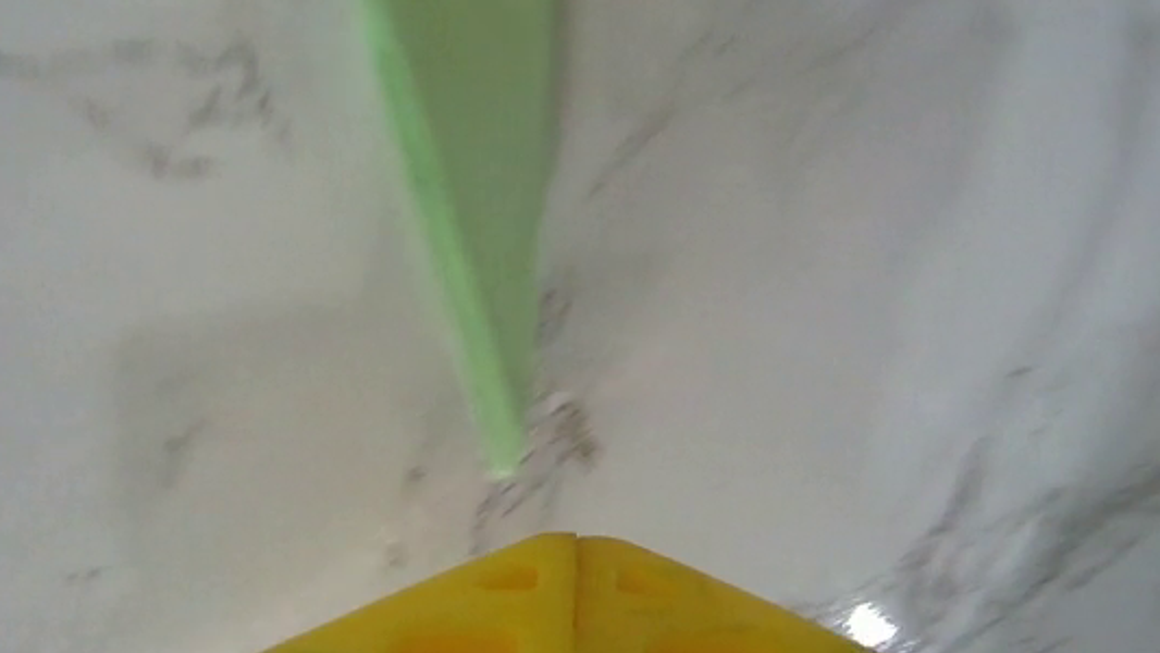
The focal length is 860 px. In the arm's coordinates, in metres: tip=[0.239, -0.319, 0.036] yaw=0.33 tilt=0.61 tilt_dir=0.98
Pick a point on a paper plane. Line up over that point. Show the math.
Paper plane: at (460, 40)
Where the gripper would land: (479, 498)
Offset right in the picture ≈ -0.002 m
Offset up in the picture ≈ 0.063 m
Picture right, in the arm's axes = (cos(yaw), sin(yaw)) = (cos(0.33), sin(0.33)) = (0.946, 0.324)
Picture up, in the arm's axes = (-sin(yaw), cos(yaw)) = (-0.324, 0.946)
Move = offset right × picture right + offset up × picture up = -0.002 × (0.946, 0.324) + 0.063 × (-0.324, 0.946) = (-0.022, 0.059) m
New position = tip + move = (0.239, -0.319) + (-0.022, 0.059) = (0.217, -0.260) m
Length of the move = √((-0.022)² + 0.059²) = 0.063 m
Lined up before the move (within 0.02 m)? 0.063 ≥ 0.02, so no
